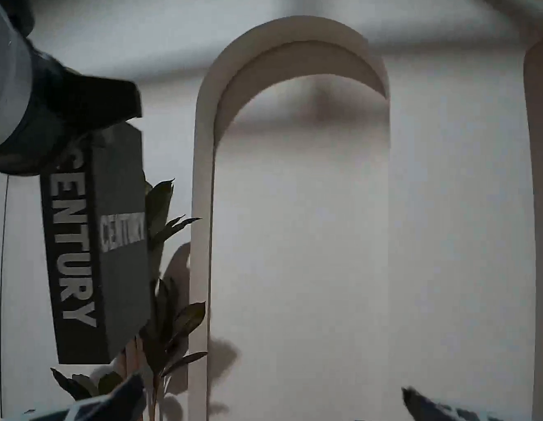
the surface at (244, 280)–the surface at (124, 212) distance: 141 centimetres
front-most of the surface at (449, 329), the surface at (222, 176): the surface at (449, 329)
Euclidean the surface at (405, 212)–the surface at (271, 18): 100 centimetres
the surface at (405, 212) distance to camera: 145 centimetres
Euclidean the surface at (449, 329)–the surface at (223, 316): 95 centimetres
